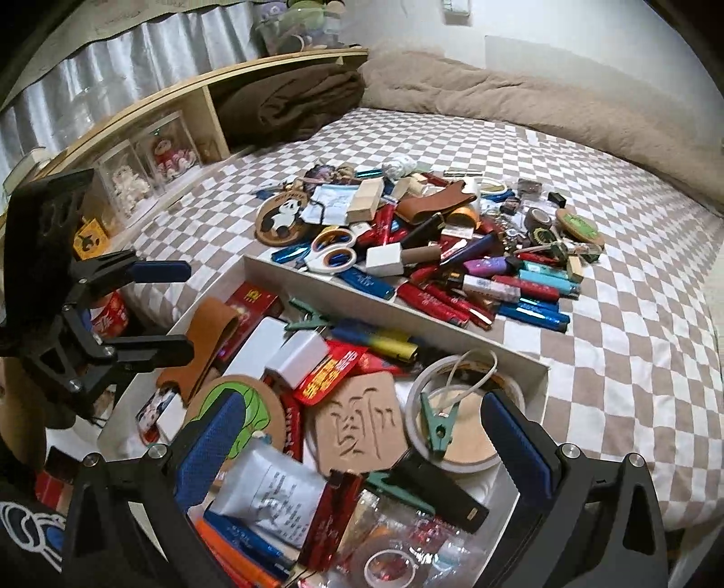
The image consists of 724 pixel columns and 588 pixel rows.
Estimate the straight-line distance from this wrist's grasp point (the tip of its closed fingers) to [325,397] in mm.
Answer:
75

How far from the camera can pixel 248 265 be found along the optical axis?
11.14 inches

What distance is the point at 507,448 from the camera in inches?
3.16

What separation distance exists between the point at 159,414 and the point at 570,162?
99.1cm

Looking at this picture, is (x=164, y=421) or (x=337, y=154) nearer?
(x=164, y=421)

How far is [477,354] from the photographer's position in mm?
197

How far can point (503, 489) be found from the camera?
0.457 ft

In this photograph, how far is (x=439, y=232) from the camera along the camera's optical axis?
0.333 metres

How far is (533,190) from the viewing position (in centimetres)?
39.0

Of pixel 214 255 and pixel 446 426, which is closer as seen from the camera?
pixel 446 426

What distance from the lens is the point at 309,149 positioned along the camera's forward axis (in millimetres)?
669

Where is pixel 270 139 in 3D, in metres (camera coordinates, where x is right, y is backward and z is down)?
(-0.279, -0.681, -0.508)

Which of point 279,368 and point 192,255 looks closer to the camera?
point 279,368

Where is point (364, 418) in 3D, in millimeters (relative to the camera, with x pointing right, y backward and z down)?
(0, -192, 77)

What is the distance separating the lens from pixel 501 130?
0.715 meters

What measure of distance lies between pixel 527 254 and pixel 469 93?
0.956 meters

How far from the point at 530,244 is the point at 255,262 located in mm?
334

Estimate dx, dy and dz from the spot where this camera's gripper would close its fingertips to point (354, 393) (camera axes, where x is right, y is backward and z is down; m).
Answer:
(-0.009, -0.075, 0.026)

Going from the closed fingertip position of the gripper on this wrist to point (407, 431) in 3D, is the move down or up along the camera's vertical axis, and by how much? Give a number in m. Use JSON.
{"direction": "down", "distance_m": 0.045}

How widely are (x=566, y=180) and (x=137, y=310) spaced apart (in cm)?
95.2

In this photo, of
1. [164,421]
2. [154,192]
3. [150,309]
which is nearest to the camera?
[164,421]

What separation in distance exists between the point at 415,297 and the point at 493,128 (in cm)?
85.5

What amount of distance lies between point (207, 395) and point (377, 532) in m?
0.171

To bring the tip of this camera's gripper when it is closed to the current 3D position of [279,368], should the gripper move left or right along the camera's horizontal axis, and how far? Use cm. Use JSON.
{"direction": "left", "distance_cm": 6.6}

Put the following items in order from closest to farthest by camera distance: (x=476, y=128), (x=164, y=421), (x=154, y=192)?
(x=164, y=421)
(x=154, y=192)
(x=476, y=128)

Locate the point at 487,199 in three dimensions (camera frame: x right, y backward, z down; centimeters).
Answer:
(20.6, -40.9, -18.8)

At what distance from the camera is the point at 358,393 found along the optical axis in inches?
8.04
